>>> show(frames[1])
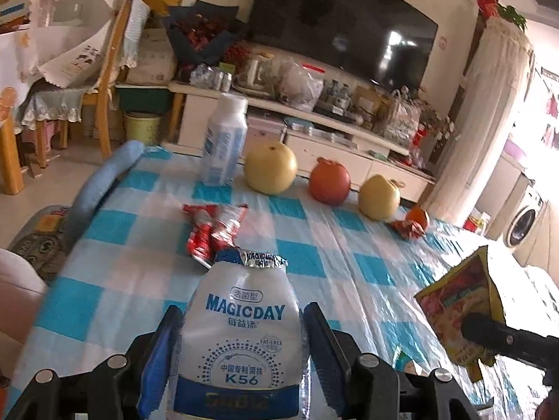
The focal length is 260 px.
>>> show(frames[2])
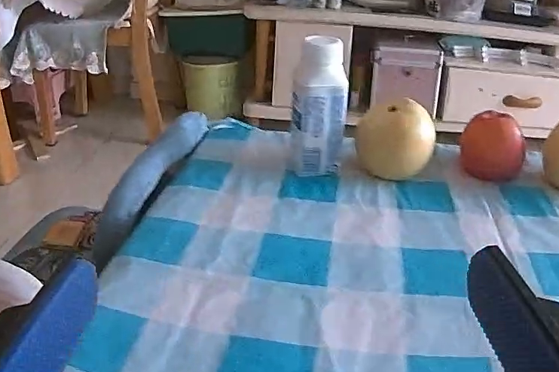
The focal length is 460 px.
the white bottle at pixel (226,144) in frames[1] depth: 34.8 cm
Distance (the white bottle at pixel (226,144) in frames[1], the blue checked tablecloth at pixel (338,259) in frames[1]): 21.4 cm
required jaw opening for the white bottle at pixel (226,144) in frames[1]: 5.5 cm
